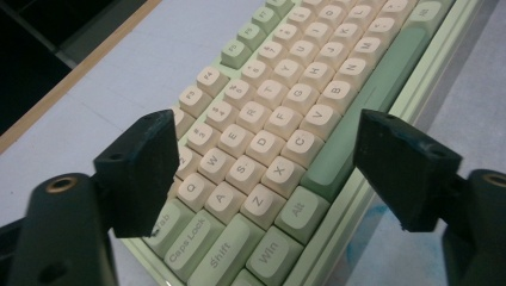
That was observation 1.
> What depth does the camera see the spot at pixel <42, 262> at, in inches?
2.0
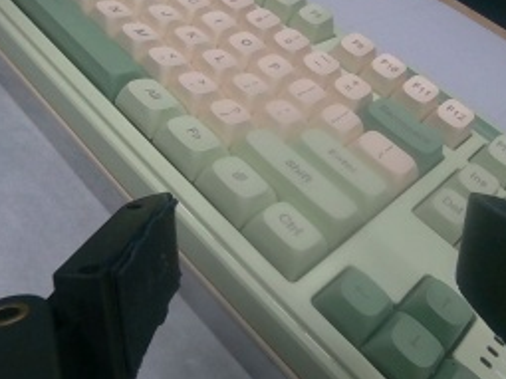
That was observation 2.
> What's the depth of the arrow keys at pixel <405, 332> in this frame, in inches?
4.5
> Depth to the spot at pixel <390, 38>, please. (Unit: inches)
12.2
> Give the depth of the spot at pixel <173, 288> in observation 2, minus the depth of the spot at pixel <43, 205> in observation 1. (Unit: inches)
1.2
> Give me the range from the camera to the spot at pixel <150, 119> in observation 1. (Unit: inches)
3.9
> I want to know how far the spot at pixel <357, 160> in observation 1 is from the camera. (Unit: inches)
4.6
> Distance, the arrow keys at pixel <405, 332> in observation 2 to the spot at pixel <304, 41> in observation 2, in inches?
5.4
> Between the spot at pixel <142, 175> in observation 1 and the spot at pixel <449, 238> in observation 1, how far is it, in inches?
3.6
